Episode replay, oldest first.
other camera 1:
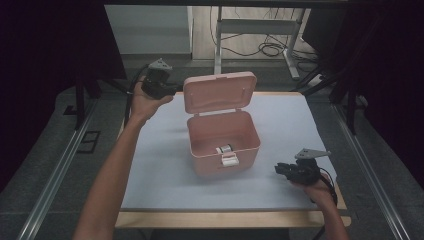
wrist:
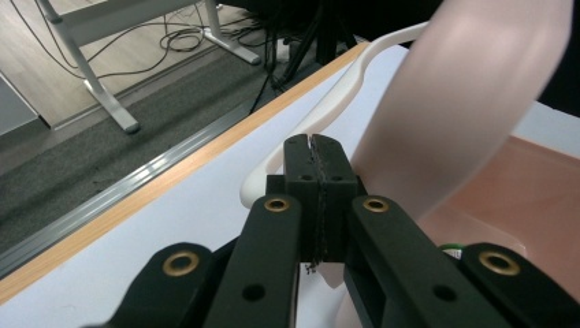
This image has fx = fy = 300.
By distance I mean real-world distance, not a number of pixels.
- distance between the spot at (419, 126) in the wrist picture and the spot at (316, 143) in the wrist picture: 4 centimetres
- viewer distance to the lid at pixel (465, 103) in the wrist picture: 10 centimetres
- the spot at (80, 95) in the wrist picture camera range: 157 centimetres
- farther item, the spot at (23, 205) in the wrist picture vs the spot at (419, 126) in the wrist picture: the spot at (23, 205) in the wrist picture
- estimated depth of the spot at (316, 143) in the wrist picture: 12 centimetres
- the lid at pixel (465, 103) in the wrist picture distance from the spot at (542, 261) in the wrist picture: 32 centimetres
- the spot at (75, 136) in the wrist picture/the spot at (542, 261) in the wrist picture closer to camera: the spot at (542, 261) in the wrist picture
